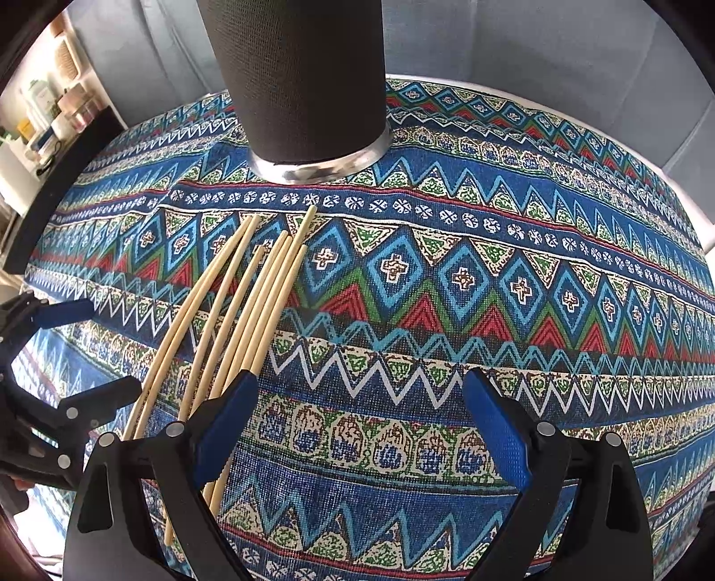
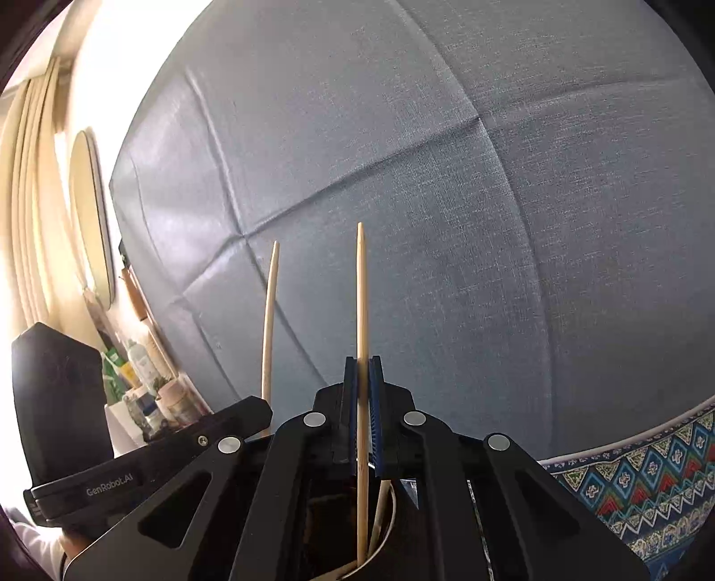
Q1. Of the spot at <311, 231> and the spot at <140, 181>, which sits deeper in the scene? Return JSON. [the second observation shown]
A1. {"result": "spot at <140, 181>"}

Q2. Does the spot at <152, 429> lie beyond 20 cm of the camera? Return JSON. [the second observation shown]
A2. {"result": true}

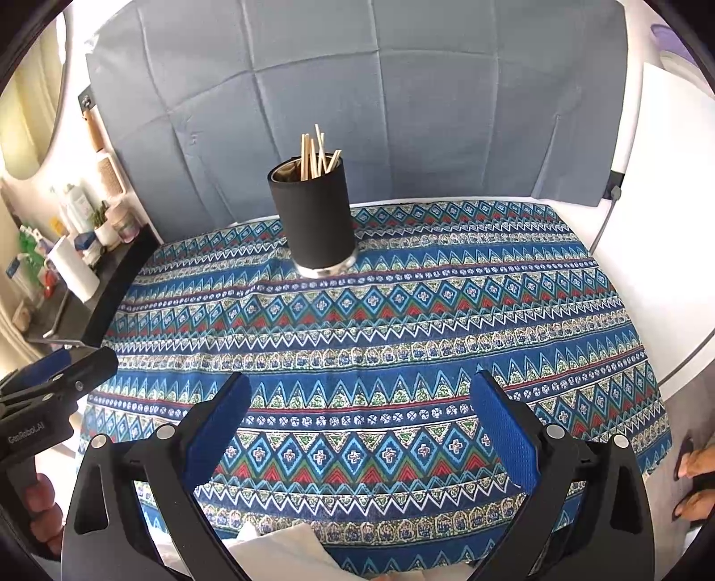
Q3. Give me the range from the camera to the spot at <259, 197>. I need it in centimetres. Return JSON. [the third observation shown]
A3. {"result_cm": 52.6}

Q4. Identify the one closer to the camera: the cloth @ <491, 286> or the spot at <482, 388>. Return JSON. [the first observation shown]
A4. {"result": "spot at <482, 388>"}

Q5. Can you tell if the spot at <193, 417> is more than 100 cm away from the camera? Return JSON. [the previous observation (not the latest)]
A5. {"result": false}

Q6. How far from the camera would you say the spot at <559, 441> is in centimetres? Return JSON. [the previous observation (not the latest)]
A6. {"result_cm": 18.1}

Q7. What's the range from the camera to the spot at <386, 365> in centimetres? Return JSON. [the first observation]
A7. {"result_cm": 12.3}

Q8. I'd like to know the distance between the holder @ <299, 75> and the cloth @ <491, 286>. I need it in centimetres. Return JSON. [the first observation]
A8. {"result_cm": 15.3}

